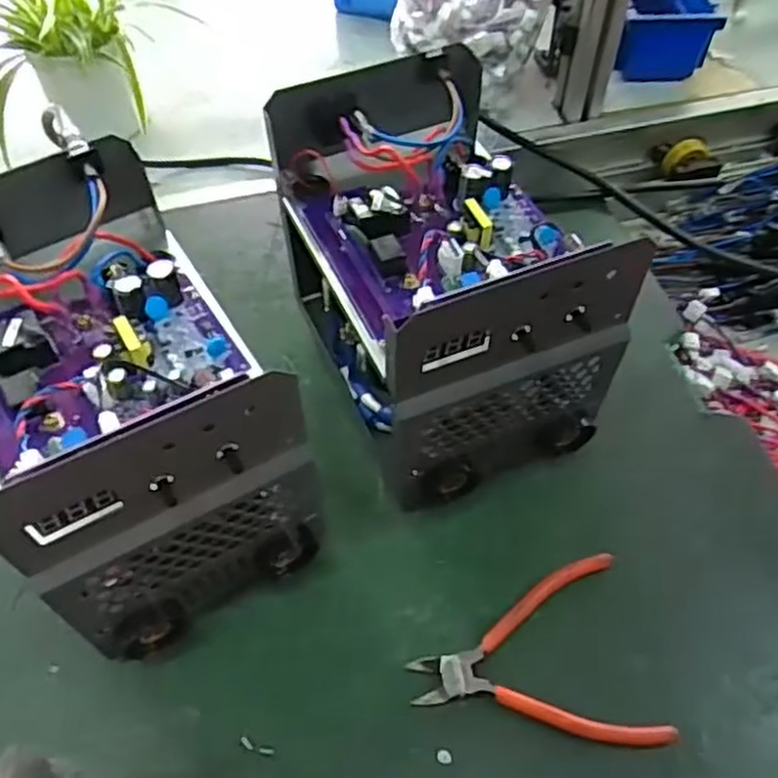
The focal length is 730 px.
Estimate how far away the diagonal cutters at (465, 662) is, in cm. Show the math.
Edges: (405, 666), (678, 737)
Real span ≈ 16.6 cm
Span in the image = √((678 − 405)² + (737 − 666)²) = 282 px
Distance = focal length × real span / span in the image = 730 × 16.6 / 282 = 43.0 cm
